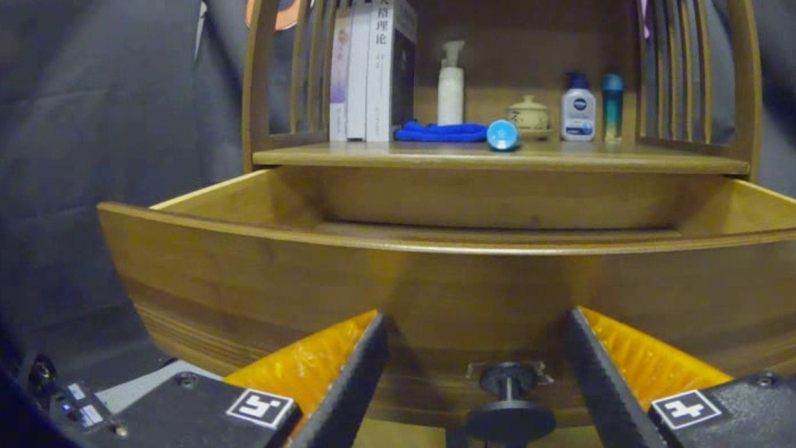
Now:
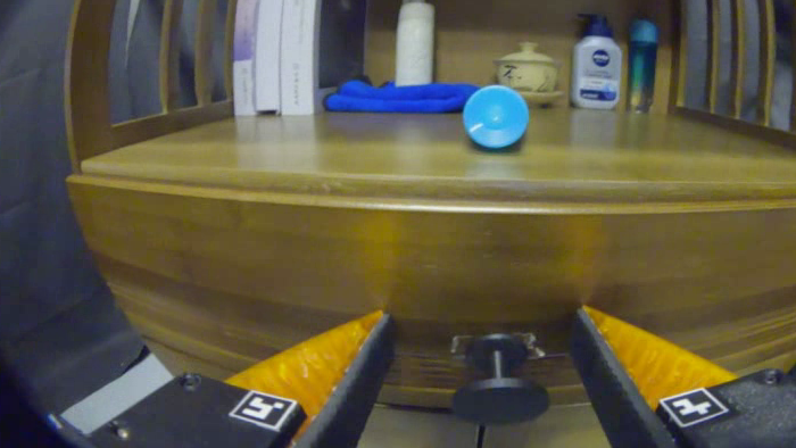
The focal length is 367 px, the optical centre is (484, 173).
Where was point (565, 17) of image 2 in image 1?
[555, 75]
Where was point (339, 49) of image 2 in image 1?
[400, 99]
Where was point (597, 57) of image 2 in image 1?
[577, 104]
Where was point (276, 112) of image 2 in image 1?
[362, 139]
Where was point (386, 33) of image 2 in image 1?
[429, 88]
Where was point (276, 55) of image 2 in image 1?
[363, 101]
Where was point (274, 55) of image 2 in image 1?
[361, 101]
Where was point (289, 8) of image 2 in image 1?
[371, 70]
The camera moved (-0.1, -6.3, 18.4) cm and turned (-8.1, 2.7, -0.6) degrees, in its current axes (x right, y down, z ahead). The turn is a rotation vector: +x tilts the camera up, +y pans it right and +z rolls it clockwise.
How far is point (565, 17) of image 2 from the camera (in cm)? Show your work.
Same point in image 1: (555, 75)
Lens distortion: too large to triangulate
Estimated depth ≈ 42.6 cm
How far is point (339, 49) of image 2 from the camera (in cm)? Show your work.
Same point in image 1: (400, 99)
Lens distortion: too large to triangulate
Estimated depth ≈ 35.2 cm
